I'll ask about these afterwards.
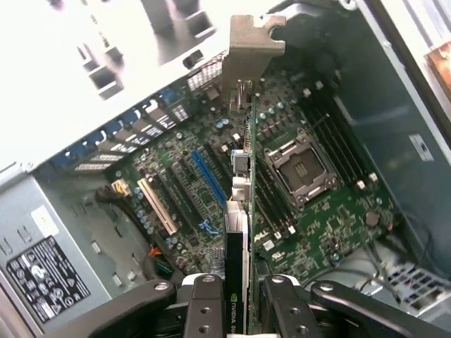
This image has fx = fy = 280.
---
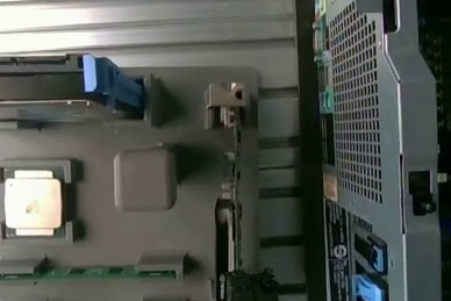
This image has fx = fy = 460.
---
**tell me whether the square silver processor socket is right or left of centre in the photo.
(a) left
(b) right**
a

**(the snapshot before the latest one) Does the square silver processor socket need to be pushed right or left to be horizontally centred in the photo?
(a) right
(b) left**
b

